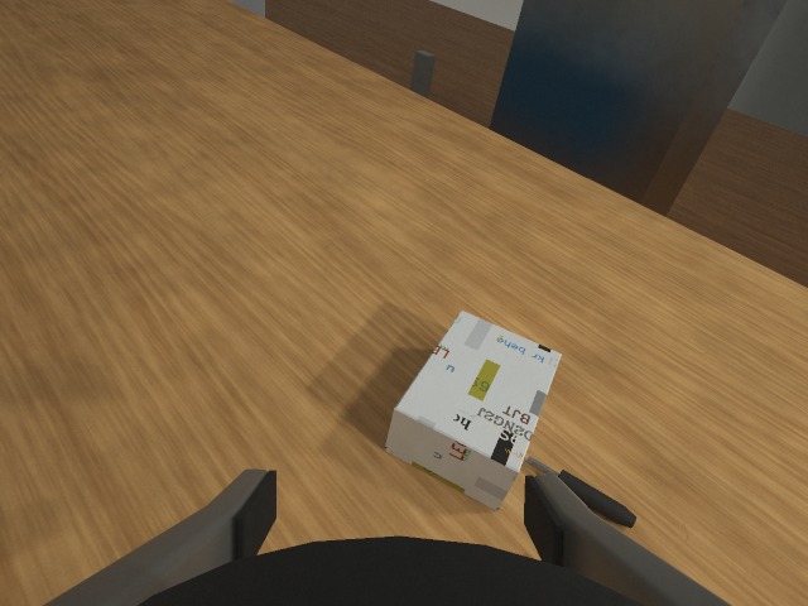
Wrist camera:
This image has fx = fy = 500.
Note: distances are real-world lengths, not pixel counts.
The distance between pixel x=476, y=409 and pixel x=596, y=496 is 7.5 cm.
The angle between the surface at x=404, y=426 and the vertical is 0°.
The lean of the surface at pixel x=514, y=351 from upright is 90°.
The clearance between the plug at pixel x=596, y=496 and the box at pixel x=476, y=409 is 0.4 cm.
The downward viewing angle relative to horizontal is 39°.
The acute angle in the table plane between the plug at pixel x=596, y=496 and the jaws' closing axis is 32°.
